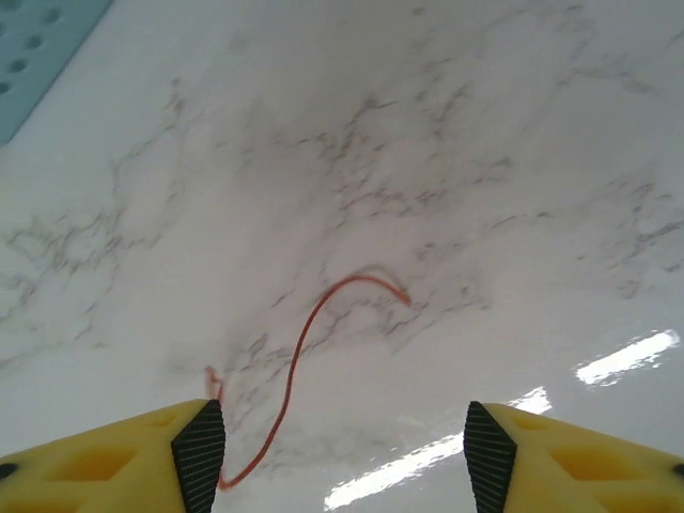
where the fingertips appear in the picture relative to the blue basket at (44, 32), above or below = Below.
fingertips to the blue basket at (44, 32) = 21 cm.
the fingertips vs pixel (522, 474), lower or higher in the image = Higher.
